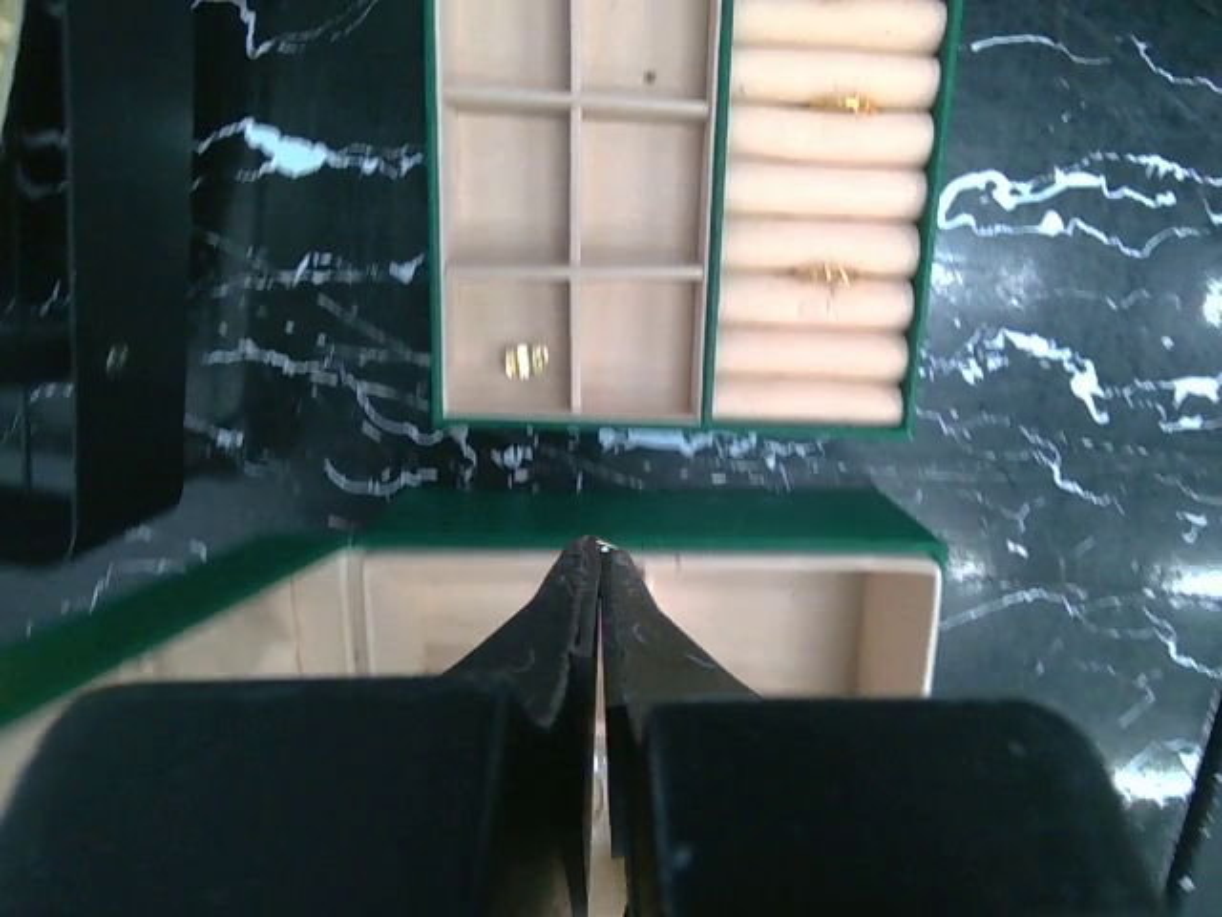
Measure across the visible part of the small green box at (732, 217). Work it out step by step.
Real size ≈ 15.4 cm
Opposite edges: (432, 217), (934, 217)
Size in pixels = 934 − 432 = 502 px
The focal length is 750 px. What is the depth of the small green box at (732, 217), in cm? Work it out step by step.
Depth = focal length × real size ÷ size in pixels = 750 × 15.4 ÷ 502 = 23.0 cm
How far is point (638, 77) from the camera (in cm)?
23.2
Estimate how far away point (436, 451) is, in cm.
26.5
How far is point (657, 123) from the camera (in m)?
0.235
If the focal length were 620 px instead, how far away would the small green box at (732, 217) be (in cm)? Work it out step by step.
Depth = focal length × real size ÷ size in pixels = 620 × 15.4 ÷ 502 = 19.0 cm
